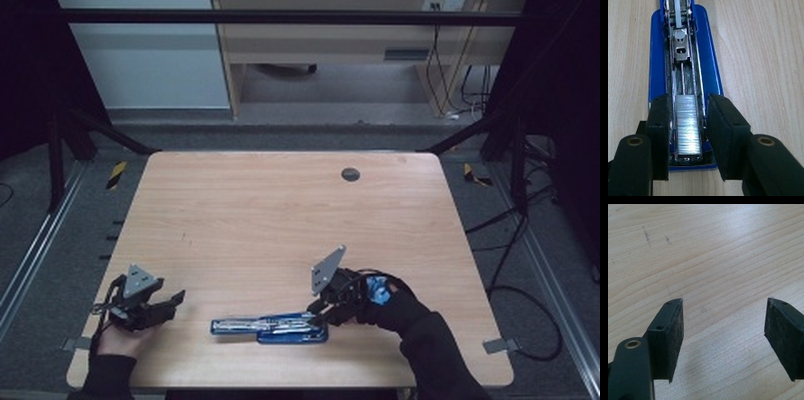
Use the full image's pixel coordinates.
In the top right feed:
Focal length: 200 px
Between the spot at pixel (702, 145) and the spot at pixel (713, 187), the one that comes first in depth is the spot at pixel (702, 145).
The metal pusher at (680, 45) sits 13.5 centimetres from the camera.
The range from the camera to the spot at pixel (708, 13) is 17.9 centimetres.
